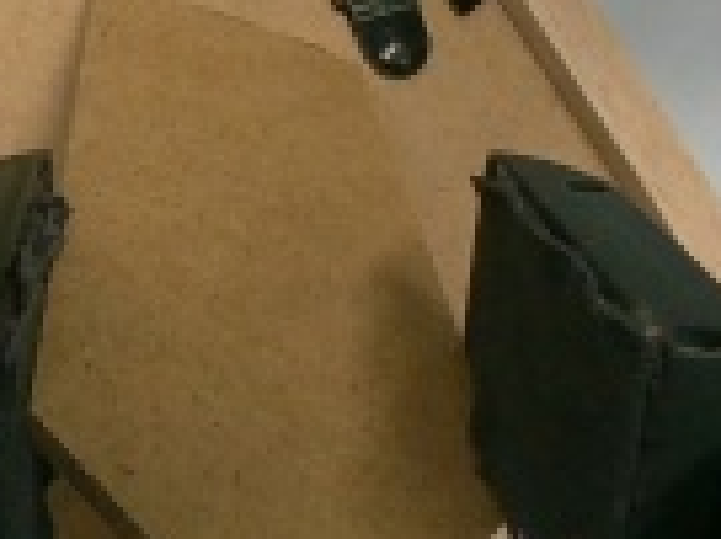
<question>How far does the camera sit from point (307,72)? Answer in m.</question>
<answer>0.128 meters</answer>
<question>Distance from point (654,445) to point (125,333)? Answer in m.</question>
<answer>0.039 meters</answer>
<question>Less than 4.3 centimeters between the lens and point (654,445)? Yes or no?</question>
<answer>no</answer>
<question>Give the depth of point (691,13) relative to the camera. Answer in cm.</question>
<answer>22.3 centimeters</answer>
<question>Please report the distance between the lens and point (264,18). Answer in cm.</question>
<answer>14.0 centimeters</answer>
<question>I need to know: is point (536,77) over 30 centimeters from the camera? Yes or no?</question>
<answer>no</answer>
